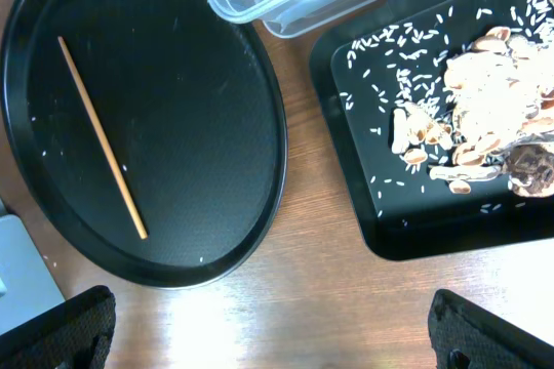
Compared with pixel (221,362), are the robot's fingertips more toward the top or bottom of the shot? top
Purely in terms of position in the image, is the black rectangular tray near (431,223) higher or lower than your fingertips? higher
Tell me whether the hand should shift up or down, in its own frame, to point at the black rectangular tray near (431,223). down
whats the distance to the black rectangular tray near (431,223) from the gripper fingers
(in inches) 9.4 inches
